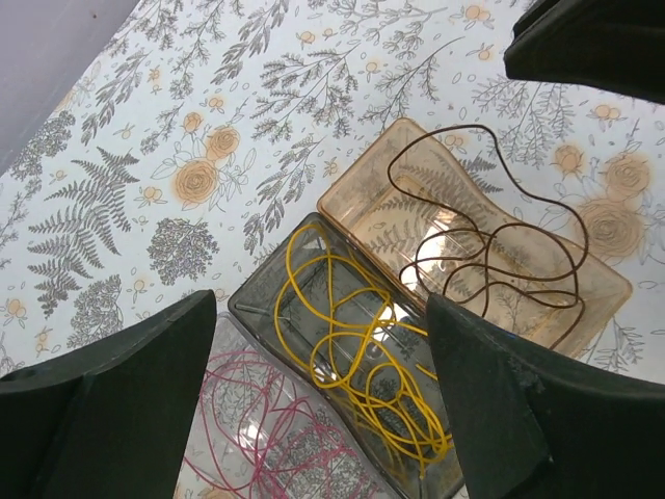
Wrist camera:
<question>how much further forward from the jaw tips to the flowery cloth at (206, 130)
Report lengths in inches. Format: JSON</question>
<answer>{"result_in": 9.0}</answer>
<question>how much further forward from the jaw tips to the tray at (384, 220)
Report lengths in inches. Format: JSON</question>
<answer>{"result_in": 5.2}</answer>
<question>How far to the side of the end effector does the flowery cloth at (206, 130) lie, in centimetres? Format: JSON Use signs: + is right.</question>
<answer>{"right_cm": -10.3}</answer>
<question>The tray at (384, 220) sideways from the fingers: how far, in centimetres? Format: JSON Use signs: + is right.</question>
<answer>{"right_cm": 4.6}</answer>
